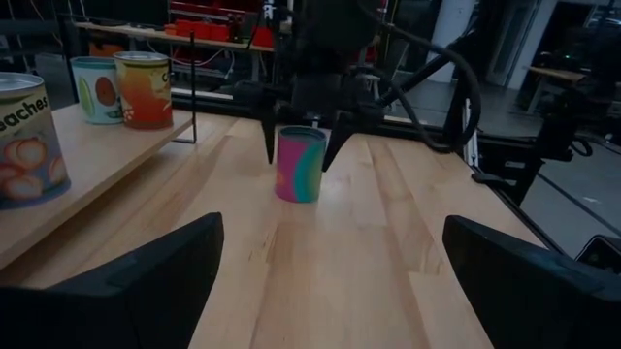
Q1. Where is the can at pixel 33,170 left-right relative to the gripper fingers, and how far?
A: right: 245 millimeters B: left: 245 millimeters
A1. B: left: 245 millimeters

Q2. Tell me whether the jaws would still fall short of the can at pixel 33,170 once pushed 90 millimeters along their axis.
A: Yes B: No
A2. A: Yes

